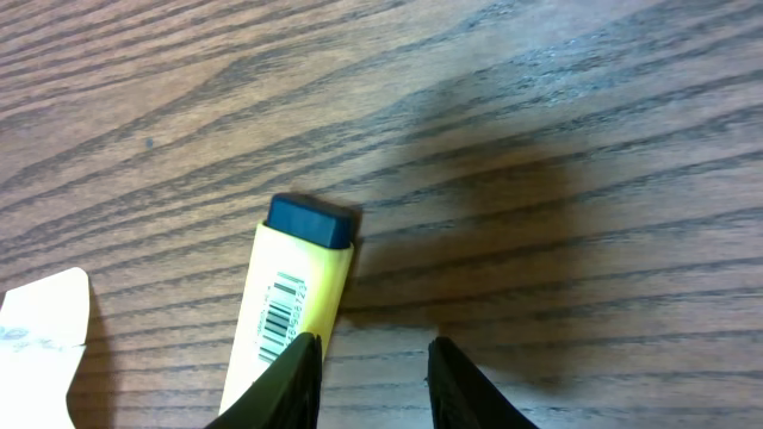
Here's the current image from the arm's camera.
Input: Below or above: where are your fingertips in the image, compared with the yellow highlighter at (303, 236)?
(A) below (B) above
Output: A
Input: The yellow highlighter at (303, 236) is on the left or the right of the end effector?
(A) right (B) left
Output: B
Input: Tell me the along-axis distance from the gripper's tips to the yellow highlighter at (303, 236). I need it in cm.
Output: 1.6 cm
